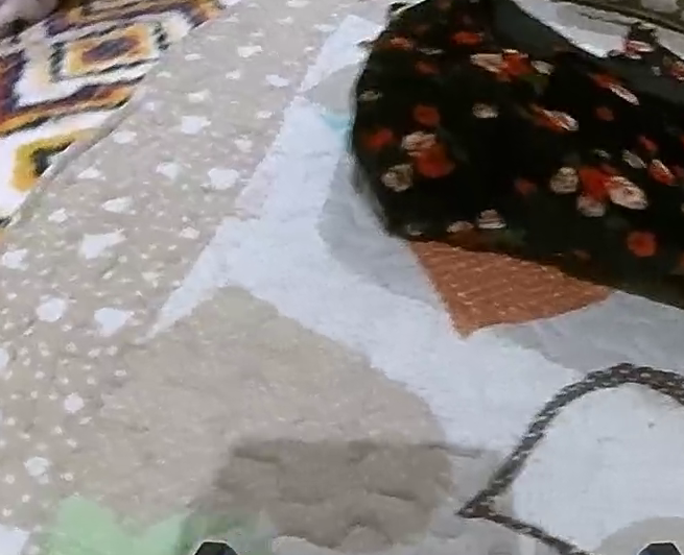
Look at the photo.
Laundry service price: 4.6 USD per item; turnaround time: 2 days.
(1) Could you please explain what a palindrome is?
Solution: A palindrome is a word or phrase that reads the same forwards and backwards, such as "level".
(2) Out of pixel x=574, y=183 and pixel x=125, y=15, which is closer in?
Solution: Pixel x=574, y=183
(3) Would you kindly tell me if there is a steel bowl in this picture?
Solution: No, there isn't.
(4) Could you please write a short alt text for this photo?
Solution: A dark floral fabric lies on a pale, patterned quilted cover.
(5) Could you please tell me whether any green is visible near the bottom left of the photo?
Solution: Yes, a pale green patch.
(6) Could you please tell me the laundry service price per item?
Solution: 4.6 USD per item
(7) What's the distance from my viewpoint to the black floral garment at pixel x=549, y=153 in centimetres?
Solution: Roughly 28.4 centimetres
(8) From the camera's point of view, is pixel x=657, y=72 or pixel x=605, y=471 farther away?
Solution: Pixel x=657, y=72
(9) Report the depth value at pixel x=542, y=275. I need it in centimetres.
Solution: Roughly 29.9 centimetres
